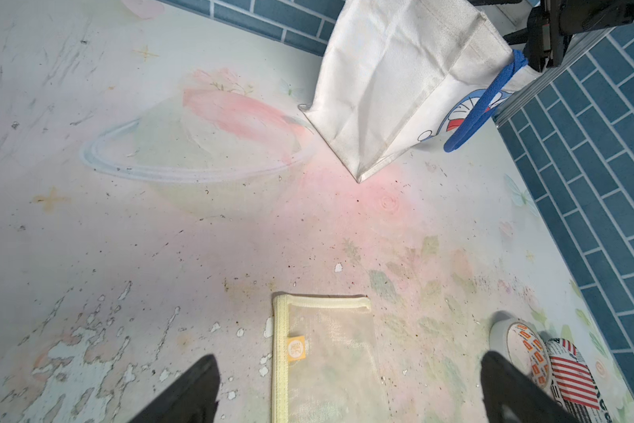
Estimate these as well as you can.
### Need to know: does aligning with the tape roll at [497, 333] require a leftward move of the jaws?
no

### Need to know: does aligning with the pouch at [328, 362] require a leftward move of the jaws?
yes

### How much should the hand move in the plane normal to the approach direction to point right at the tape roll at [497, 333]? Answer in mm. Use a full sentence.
The in-plane displacement from the gripper axis to the tape roll at [497, 333] amounts to 216 millimeters to the right and 246 millimeters down.

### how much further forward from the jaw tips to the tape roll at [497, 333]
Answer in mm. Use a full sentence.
For the fingertips to be even with the tape roll at [497, 333], the arm must advance 207 millimeters.

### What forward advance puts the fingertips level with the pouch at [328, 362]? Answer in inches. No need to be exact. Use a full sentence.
The approach-axis offset between the TCP and the pouch at [328, 362] is 5 inches.

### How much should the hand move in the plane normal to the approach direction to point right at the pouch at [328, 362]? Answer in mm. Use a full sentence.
To center the pouch at [328, 362] on the tool axis, the gripper moves 23 millimeters to the left and 181 millimeters down.

